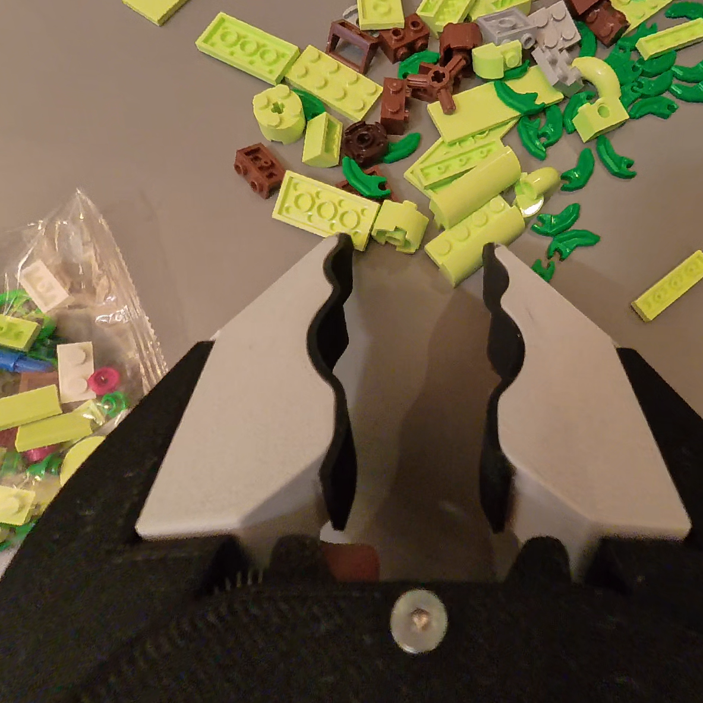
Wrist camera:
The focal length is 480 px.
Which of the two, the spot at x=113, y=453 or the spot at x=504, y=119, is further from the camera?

The spot at x=504, y=119.

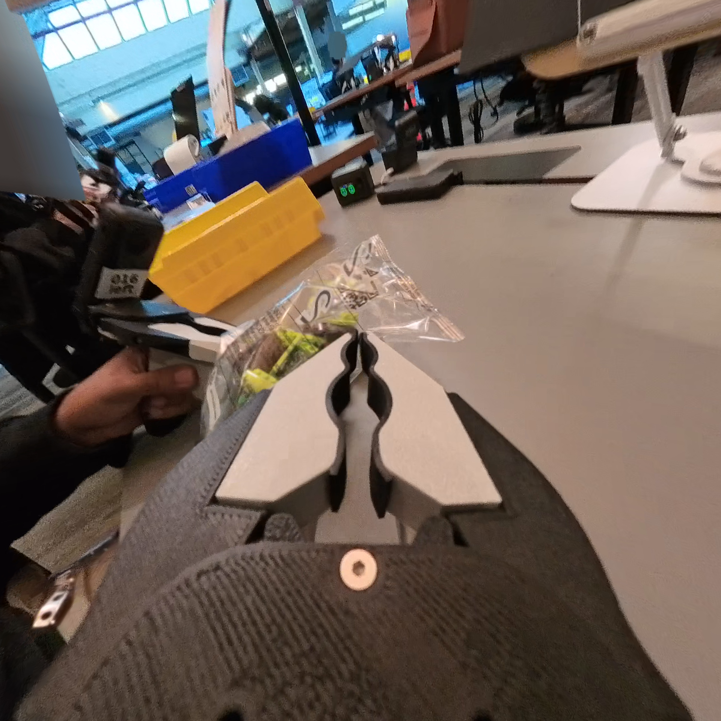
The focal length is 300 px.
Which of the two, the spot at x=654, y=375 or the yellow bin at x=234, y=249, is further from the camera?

The yellow bin at x=234, y=249.

